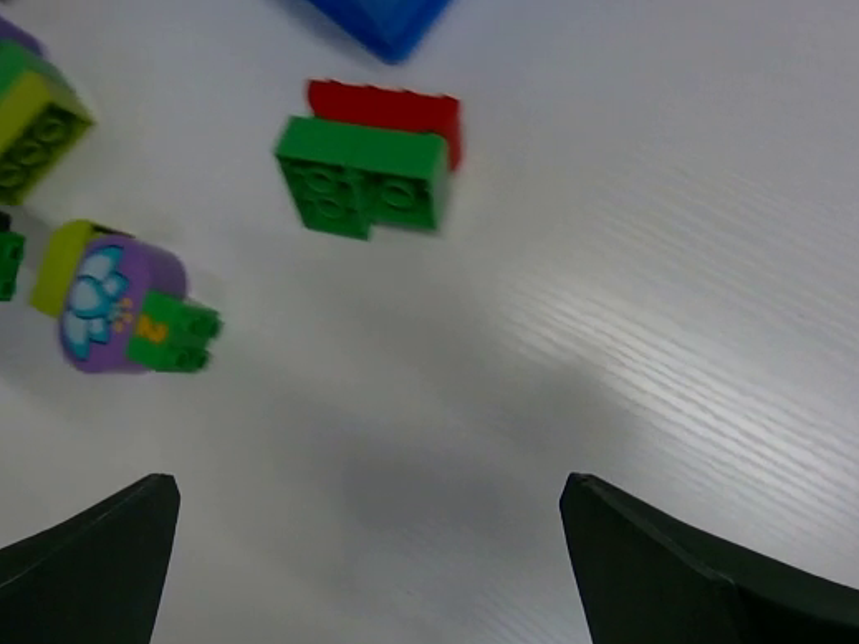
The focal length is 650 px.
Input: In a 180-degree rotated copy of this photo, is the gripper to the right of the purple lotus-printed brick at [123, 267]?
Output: no
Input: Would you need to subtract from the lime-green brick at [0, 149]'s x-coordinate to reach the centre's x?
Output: no
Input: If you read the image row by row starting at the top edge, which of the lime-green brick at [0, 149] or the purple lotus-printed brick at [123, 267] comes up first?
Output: the lime-green brick
